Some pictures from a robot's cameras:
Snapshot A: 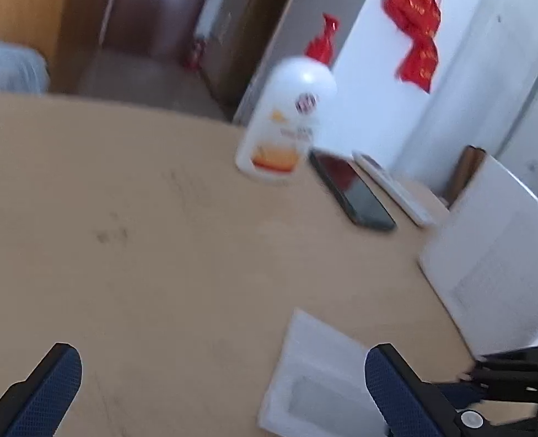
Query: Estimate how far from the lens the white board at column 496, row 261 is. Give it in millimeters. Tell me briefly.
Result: Roughly 297 mm.
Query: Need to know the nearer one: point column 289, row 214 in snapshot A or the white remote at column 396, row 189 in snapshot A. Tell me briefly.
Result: Closer: point column 289, row 214 in snapshot A
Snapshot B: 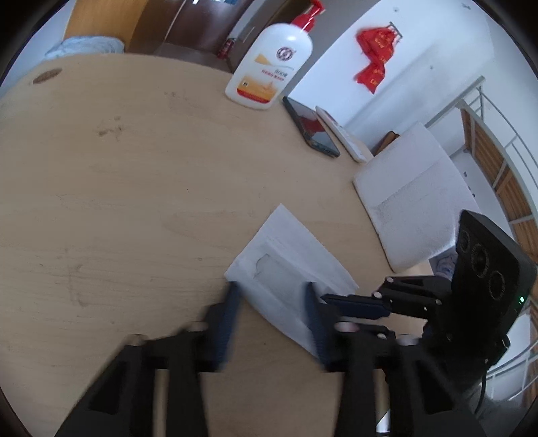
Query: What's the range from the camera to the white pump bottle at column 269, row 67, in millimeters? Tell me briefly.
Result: Somewhere near 212 mm.
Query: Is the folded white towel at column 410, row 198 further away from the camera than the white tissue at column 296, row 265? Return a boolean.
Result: True
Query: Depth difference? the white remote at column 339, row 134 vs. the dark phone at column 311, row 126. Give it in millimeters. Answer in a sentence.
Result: It's 84 mm farther away.
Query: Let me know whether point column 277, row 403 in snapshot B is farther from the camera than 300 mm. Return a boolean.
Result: False
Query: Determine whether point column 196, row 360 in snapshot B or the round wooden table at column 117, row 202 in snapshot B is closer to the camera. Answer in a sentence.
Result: It's point column 196, row 360 in snapshot B.
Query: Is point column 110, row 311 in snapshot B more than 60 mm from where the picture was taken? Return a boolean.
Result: True
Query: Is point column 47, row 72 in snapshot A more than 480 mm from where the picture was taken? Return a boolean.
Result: True
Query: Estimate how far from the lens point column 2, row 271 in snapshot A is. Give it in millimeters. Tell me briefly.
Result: Close to 162 mm.
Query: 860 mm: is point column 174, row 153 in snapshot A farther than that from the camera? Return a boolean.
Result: False
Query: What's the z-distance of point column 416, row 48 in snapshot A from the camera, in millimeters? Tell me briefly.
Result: About 1538 mm.
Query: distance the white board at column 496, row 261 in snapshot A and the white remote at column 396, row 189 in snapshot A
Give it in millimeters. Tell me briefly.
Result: Roughly 253 mm.
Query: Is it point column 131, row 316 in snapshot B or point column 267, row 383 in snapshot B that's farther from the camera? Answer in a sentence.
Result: Point column 267, row 383 in snapshot B is further away.
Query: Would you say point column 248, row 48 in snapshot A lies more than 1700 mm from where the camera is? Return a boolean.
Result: True
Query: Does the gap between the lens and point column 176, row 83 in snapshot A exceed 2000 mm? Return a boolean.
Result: True
